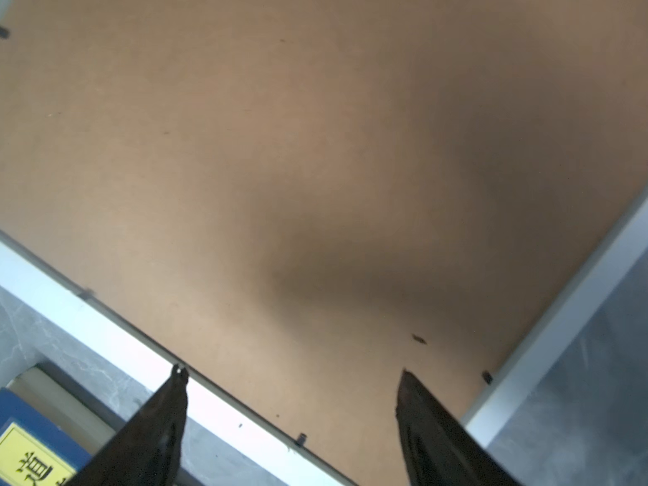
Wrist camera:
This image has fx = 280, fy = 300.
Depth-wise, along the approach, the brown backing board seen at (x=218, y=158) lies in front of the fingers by 78 mm.
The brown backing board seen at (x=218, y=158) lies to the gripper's left.
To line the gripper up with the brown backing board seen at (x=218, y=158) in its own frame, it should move 34 mm to the left and 53 mm up.
